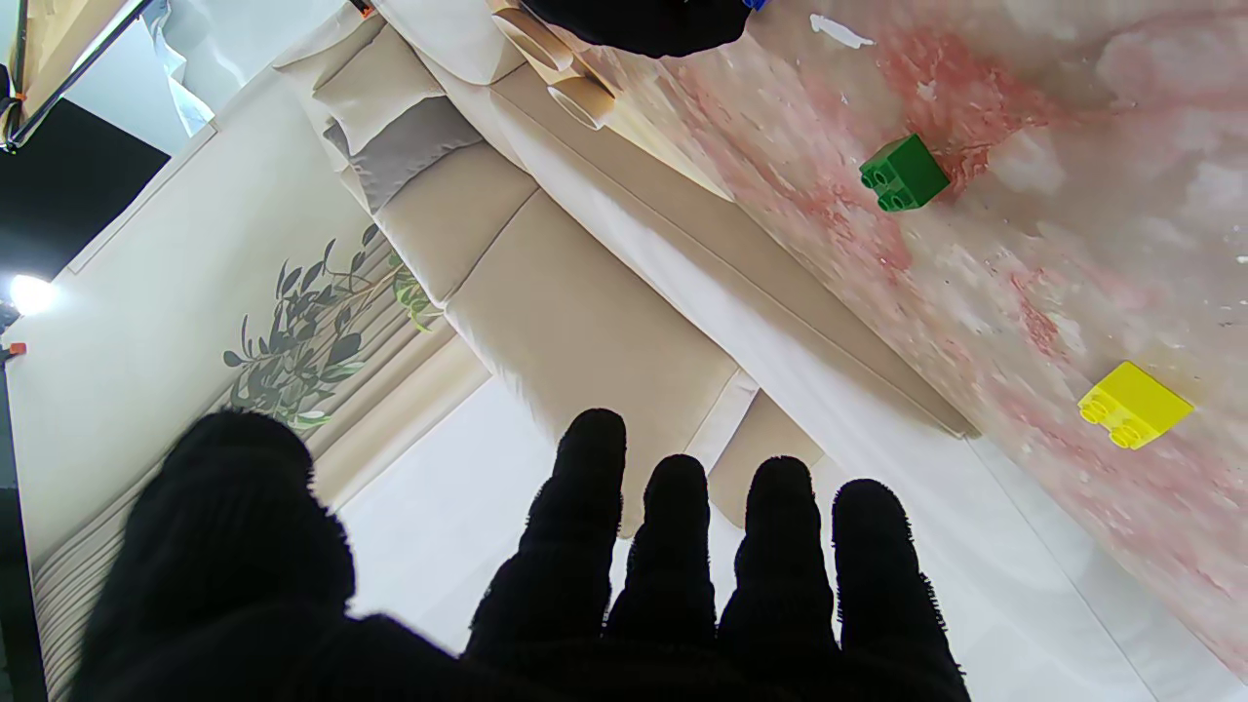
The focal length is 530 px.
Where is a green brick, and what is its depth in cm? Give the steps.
Location: (902, 173)
Opposite edges: (882, 148), (924, 206)
Size in pixels = √((924 - 882)² + (206 - 148)²) = 72 px
Actual size ≈ 3.5 cm
Depth = focal length × actual size / size in pixels = 530 × 3.5 / 72 = 25.8 cm
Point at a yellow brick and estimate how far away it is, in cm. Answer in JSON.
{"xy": [1132, 403], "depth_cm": 24.4}
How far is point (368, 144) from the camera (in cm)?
81.8
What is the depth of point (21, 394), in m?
0.894
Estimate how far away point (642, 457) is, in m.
0.582
